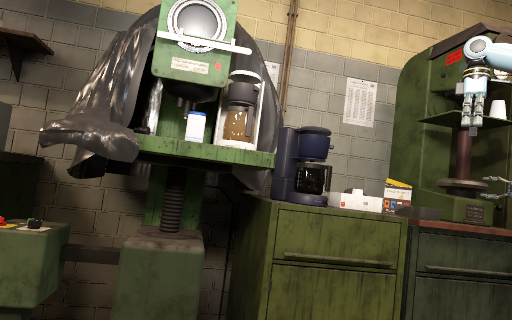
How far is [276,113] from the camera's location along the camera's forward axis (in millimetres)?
1669

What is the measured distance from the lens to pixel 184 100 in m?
1.350

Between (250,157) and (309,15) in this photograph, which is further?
(309,15)

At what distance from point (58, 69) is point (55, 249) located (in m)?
1.135

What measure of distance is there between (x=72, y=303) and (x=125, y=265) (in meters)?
0.998

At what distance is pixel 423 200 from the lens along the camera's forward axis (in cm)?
161.9

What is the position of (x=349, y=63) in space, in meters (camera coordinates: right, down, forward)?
(0.604, -0.624, 2.159)

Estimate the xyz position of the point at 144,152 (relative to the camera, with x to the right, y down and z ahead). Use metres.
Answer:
(-0.386, -0.026, 1.155)

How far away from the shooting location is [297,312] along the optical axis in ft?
3.909

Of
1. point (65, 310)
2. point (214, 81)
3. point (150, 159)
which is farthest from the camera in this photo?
point (65, 310)

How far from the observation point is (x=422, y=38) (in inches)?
89.36

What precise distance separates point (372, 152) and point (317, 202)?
103.6cm

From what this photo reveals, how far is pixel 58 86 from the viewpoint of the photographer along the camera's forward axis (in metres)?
1.830

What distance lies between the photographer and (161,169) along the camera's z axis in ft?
4.915

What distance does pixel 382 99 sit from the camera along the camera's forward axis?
7.181 ft

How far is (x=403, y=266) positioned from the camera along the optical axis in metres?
1.279

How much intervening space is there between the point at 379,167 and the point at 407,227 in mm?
916

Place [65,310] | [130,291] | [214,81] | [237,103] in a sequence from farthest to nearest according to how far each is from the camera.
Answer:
[65,310] > [237,103] > [214,81] > [130,291]

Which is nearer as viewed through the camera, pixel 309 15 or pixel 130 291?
pixel 130 291

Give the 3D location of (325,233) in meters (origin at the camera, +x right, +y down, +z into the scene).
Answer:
(0.256, 0.270, 1.228)

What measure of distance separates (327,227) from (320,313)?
308mm

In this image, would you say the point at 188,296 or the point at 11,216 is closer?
the point at 188,296

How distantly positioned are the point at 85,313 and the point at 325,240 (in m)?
1.401
